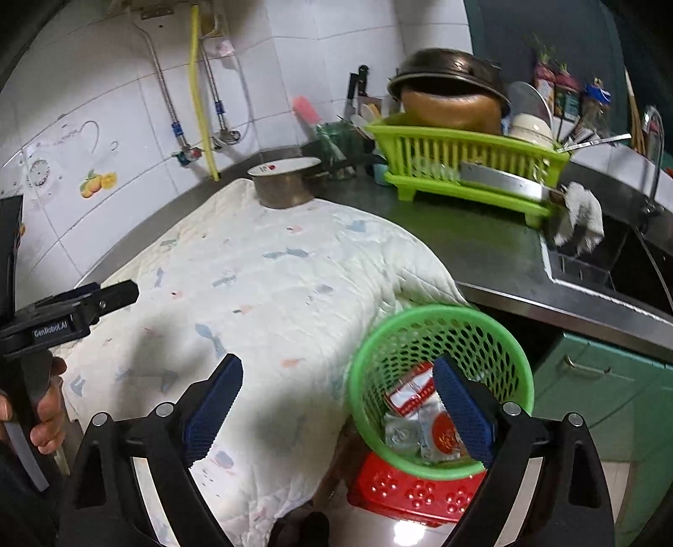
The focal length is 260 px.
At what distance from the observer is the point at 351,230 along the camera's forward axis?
0.48 m

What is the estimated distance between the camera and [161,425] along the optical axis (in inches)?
2.43

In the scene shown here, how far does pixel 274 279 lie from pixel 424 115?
1.350 ft

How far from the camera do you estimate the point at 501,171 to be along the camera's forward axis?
378mm

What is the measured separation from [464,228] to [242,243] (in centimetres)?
44.6

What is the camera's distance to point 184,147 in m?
0.50

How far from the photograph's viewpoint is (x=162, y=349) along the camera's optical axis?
333 mm

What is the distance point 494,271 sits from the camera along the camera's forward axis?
353 millimetres

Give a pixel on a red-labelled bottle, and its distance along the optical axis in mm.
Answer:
(443, 433), 334 mm

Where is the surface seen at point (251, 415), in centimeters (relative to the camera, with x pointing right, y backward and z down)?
(-9.1, -24.6, 14.0)

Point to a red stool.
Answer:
(416, 492)

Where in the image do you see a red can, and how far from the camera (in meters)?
(410, 394), 0.421 meters

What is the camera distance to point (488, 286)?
33.5 centimetres

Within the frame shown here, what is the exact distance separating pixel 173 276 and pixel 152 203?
215 millimetres

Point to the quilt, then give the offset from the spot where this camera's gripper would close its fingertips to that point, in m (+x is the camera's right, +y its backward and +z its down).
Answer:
[260,295], offset (-0.115, -0.256, -0.022)

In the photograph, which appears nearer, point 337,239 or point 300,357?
point 300,357

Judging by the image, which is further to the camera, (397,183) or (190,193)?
(190,193)

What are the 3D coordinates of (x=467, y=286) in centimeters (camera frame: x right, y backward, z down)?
(19.5, -34.7, 0.1)

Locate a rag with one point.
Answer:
[583,217]

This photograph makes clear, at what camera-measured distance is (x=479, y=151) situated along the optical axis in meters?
0.38

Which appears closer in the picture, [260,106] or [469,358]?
[469,358]

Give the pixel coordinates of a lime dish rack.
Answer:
(449,189)

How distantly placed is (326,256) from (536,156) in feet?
1.42
